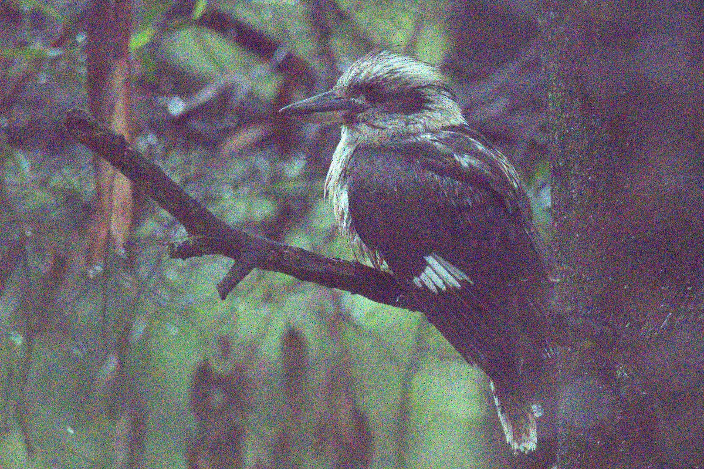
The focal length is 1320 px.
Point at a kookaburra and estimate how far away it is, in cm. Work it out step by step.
Location: (440, 223)
Opposite edges: (356, 63), (536, 440)
Span in the image = √((536 − 356)² + (440 − 63)²) = 418 px
Actual span ≈ 39.8 cm
Distance from the camera = focal length × actual span / span in the image = 1320 × 39.8 / 418 = 125.7 cm
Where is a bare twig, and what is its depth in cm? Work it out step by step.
Location: (231, 236)
Opposite edges: (64, 124), (416, 310)
Span in the image = √((416 − 64)² + (310 − 124)²) = 398 px
Actual span ≈ 30.2 cm
Distance from the camera = focal length × actual span / span in the image = 1320 × 30.2 / 398 = 100.2 cm
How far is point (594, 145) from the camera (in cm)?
103.6
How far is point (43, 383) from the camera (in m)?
1.39
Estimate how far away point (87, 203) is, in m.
1.39
